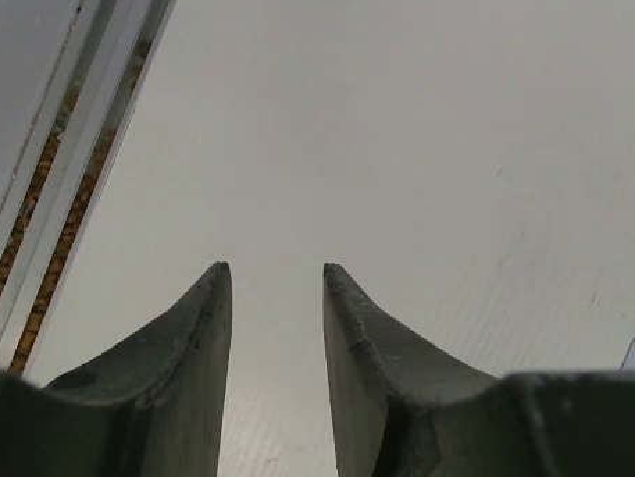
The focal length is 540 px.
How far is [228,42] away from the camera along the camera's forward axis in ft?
0.856

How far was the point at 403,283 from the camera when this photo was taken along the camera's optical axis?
27.2cm

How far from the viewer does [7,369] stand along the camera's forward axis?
11.27 inches

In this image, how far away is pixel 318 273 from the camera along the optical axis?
0.270 meters

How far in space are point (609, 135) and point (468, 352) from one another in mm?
127

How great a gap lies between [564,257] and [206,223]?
0.583 feet

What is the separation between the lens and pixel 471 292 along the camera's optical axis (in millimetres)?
273

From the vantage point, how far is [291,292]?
0.888ft

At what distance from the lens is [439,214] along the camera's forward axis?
27.0 centimetres

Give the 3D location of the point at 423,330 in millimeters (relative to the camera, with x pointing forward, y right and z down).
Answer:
(274, 52, 45)

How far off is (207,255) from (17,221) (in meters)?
0.132

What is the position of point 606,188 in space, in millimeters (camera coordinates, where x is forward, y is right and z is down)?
(271, 141, -25)

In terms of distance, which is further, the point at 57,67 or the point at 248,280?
the point at 57,67

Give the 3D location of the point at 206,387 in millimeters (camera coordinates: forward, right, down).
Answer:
(98, -20, 27)

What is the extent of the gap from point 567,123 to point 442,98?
0.062 meters

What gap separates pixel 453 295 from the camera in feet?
0.895

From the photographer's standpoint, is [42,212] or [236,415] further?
[42,212]

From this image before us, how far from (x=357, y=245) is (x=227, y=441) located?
0.119 metres

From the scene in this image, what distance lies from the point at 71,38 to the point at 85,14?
1.6 centimetres

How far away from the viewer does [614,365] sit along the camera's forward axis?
0.278m
